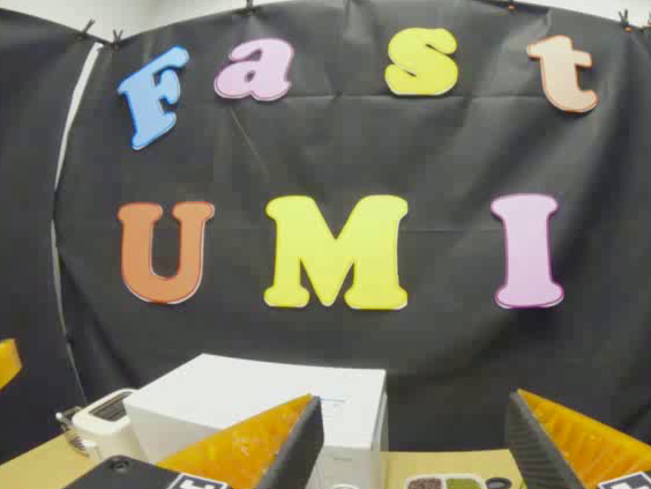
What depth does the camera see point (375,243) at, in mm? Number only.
856

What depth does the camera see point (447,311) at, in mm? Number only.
796

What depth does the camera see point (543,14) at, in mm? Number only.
737

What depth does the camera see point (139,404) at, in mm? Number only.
503

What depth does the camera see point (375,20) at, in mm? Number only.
861

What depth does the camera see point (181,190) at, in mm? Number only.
898

